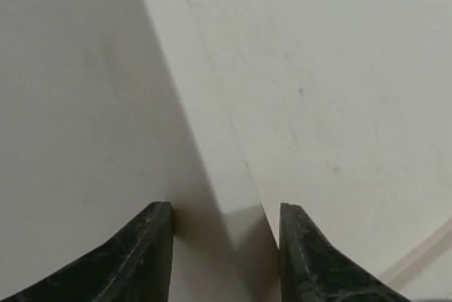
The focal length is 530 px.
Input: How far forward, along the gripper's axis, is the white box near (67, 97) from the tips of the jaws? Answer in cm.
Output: 4.1 cm
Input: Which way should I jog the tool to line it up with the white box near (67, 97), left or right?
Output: Left
